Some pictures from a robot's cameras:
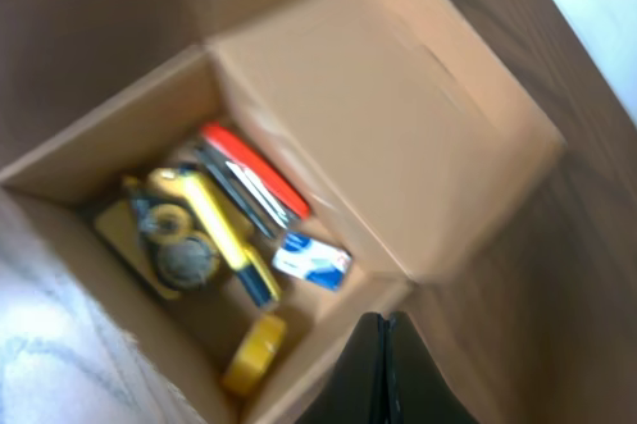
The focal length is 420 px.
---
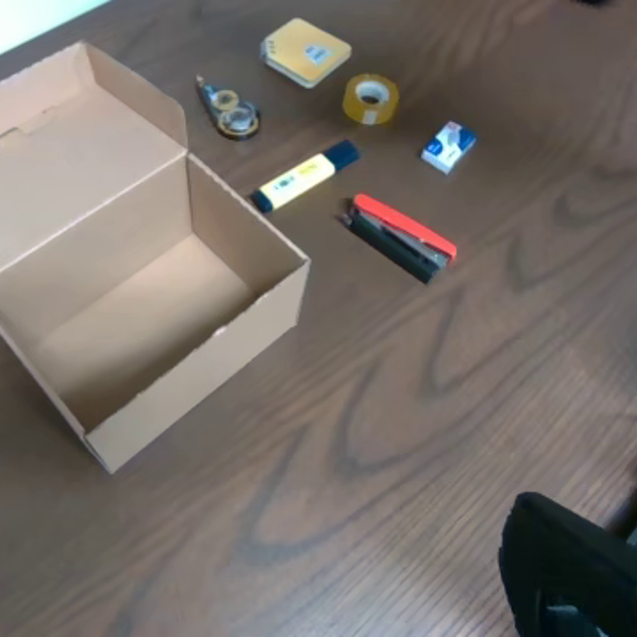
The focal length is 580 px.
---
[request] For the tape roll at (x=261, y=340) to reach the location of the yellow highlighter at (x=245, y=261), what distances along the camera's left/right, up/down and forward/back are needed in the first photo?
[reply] left: 0.018 m, up: 0.048 m, forward: 0.024 m
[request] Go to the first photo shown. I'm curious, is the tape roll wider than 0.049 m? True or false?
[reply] false
